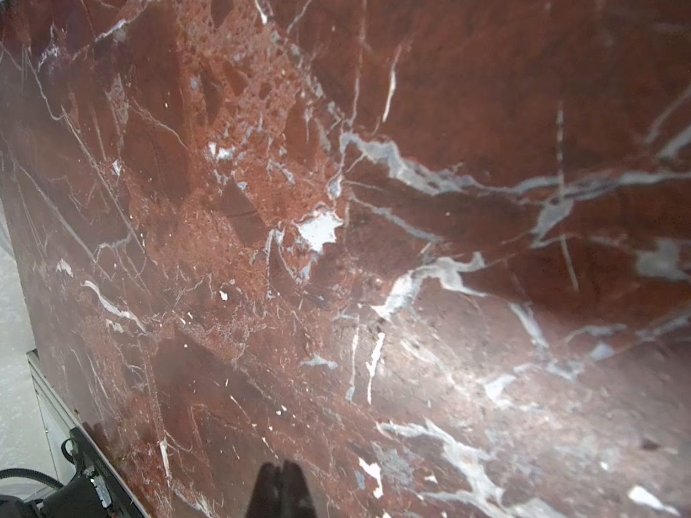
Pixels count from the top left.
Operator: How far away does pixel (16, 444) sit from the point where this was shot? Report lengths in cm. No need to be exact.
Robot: 58 centimetres
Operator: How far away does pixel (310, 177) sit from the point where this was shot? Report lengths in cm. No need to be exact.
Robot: 15 centimetres
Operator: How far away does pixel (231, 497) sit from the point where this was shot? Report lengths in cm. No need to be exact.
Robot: 24 centimetres
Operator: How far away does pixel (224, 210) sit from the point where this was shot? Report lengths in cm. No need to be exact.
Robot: 18 centimetres
